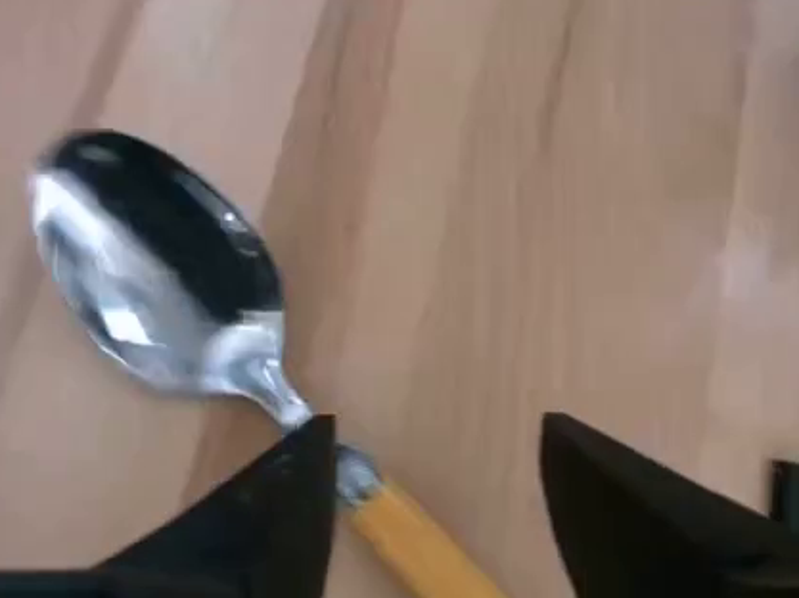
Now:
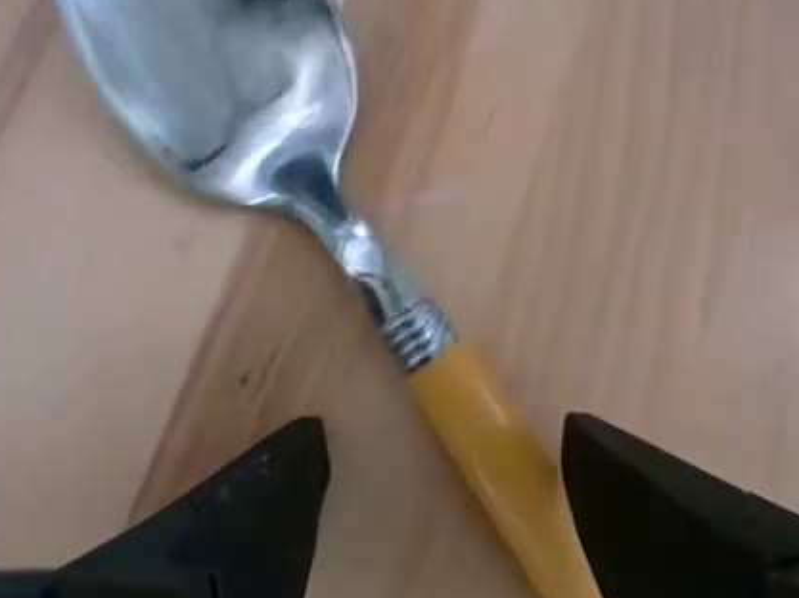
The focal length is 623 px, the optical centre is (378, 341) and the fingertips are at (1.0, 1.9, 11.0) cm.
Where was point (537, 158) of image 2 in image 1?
[421, 318]
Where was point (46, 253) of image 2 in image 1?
[54, 455]
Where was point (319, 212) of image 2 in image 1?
[263, 391]
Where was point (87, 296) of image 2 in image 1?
[89, 481]
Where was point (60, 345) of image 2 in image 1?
[72, 522]
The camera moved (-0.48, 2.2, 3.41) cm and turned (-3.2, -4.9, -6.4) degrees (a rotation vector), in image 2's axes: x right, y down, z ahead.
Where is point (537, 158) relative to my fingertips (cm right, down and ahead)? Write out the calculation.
Match in image 1: (421, 318)
Lens distortion: small
Without the rotation = (421, 318) rotated by (3.2, 4.9, 6.4) degrees = (479, 291)
Disparity in y = 291 - 158 = 133 px
Pixels from centre = 291 - 341 = -50 px
Depth = (focal length * move down - pixels from centre * move ahead) / disparity = (623 * 2.2 - (-50) * 3.41) / 133 = (1370.6 - (-170.5)) / 133 = 1541.1 / 133 = 11.6 cm
Right of the camera = (x - centre x) * depth / focal length = (537 - 378) * 11.6 / 623 = 3.0 cm
Down from the camera = (y - centre y) * depth / focal length = (158 - 341) * 11.6 / 623 = -3.4 cm
Offset = (right, down, depth) - fingertips = (3.0, -3.4, 11.6) - (1.0, 1.9, 11.0) = (2.0, -5.3, 0.6) cm
Between the fingers? no
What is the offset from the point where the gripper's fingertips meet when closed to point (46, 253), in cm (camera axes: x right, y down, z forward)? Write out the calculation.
Match in image 1: (54, 455)
Lens distortion: small
Without the rotation = (54, 455) rotated by (3.2, 4.9, 6.4) degrees = (113, 384)
Disparity in y = 384 - 253 = 131 px
Pixels from centre = 384 - 341 = 43 px
Depth = (focal length * move down - pixels from centre * move ahead) / disparity = (623 * 2.2 - 43 * 3.41) / 131 = (1370.6 - 146.63) / 131 = 1223.97 / 131 = 9.3 cm
Right of the camera = (x - centre x) * depth / focal length = (46 - 378) * 9.3 / 623 = -5.0 cm
Down from the camera = (y - centre y) * depth / focal length = (253 - 341) * 9.3 / 623 = -1.3 cm
Offset = (right, down, depth) - fingertips = (-5.0, -1.3, 9.3) - (1.0, 1.9, 11.0) = (-6.0, -3.2, -1.7) cm
Between the fingers? no
